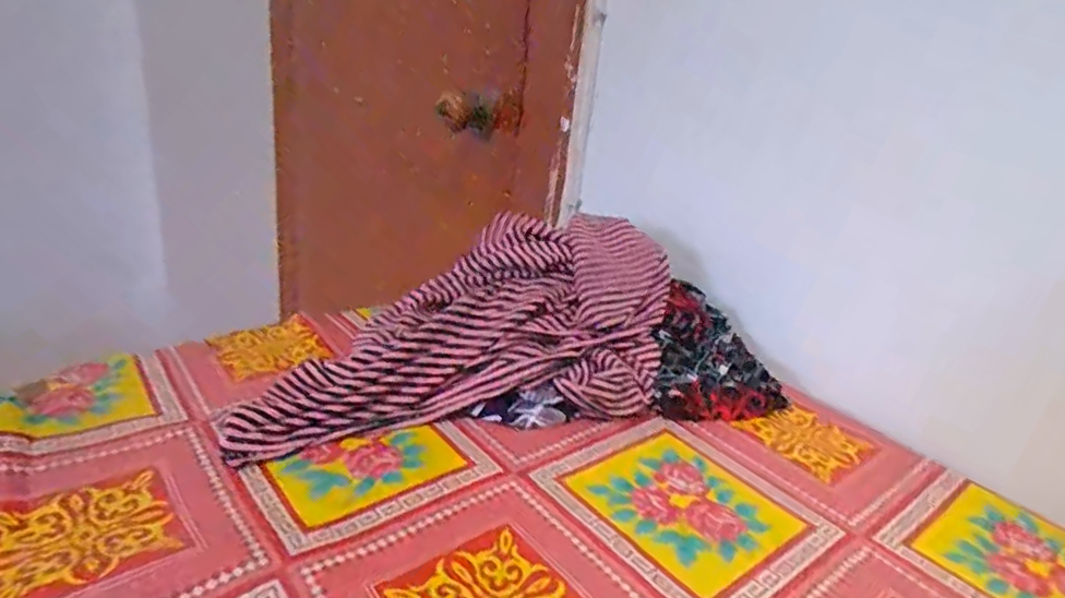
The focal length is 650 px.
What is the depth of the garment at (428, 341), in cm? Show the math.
Edge pixels: (215, 426), (658, 369)
Real size ≈ 34.9 cm
Size in the image = √((658 − 215)² + (426 − 369)²) = 447 px
Depth = focal length × real size / size in the image = 650 × 34.9 / 447 = 50.7 cm
